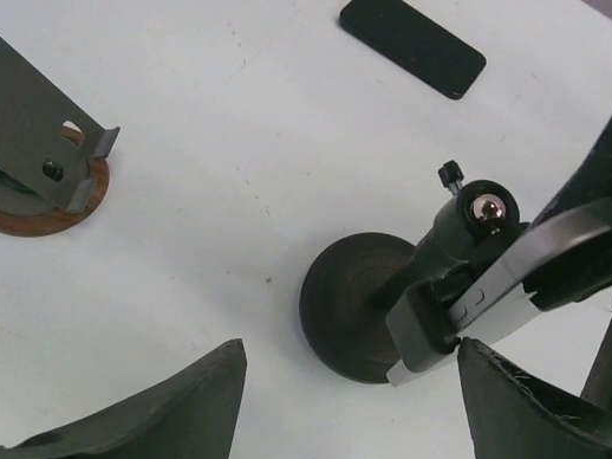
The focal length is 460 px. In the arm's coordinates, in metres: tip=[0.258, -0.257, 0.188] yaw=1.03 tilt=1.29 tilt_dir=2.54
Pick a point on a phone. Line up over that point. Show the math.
Phone: pixel (403, 34)
Going straight down, the gripper lands at: (306, 417)
Error right in the image ≈ 0.082 m
Error up in the image ≈ 0.370 m
Image right, in the arm's axes = (cos(yaw), sin(yaw)) = (cos(1.03), sin(1.03)) = (0.515, 0.857)
Image up, in the arm's axes = (-sin(yaw), cos(yaw)) = (-0.857, 0.515)
Move = error right · image right + error up · image up = 0.082 · (0.515, 0.857) + 0.370 · (-0.857, 0.515) = (-0.275, 0.261) m
New position = tip + move = (0.258, -0.257) + (-0.275, 0.261) = (-0.017, 0.004) m
Length of the move = √((-0.275)² + 0.261²) = 0.379 m
Lined up before the move (within 0.02 m)? 0.379 ≥ 0.02, so no
